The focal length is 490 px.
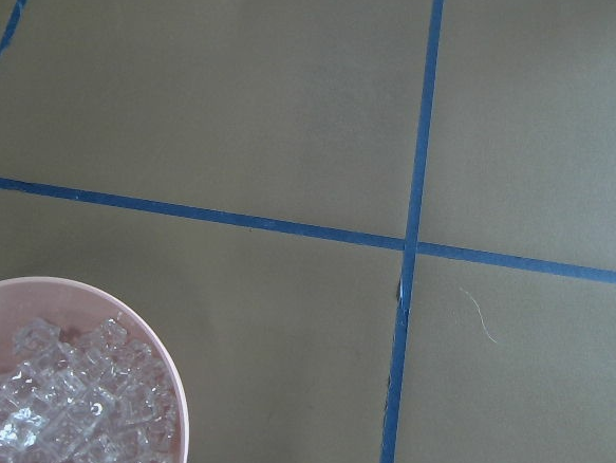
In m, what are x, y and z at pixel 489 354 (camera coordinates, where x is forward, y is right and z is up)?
(0.389, 0.144, -0.097)

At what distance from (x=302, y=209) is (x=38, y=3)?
0.334 metres

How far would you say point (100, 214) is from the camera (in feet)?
1.372

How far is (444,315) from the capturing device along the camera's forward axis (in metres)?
0.397

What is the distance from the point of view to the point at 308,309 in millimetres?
398

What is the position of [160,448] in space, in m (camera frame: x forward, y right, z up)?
(0.337, -0.101, -0.149)

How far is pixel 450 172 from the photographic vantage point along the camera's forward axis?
42.7cm

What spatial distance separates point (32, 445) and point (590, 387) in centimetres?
41.0

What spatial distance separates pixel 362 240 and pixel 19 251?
29.0 centimetres

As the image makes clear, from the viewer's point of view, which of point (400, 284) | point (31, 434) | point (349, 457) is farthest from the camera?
point (400, 284)

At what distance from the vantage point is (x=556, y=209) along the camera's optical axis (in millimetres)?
418

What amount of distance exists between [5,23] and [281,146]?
11.76 inches

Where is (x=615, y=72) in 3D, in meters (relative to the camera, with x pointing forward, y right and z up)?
(0.451, 0.285, 0.148)

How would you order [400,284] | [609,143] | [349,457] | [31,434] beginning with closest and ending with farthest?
[31,434] < [349,457] < [400,284] < [609,143]

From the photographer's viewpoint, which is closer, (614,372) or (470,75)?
(614,372)

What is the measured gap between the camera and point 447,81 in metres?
0.449

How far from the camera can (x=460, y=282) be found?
0.403 metres

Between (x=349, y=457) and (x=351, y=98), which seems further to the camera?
(x=351, y=98)

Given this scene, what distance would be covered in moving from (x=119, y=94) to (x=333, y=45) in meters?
0.203

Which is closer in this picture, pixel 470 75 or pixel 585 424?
pixel 585 424

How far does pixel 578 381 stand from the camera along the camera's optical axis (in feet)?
1.262

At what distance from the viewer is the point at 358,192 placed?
16.64 inches

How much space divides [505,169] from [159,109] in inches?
12.37
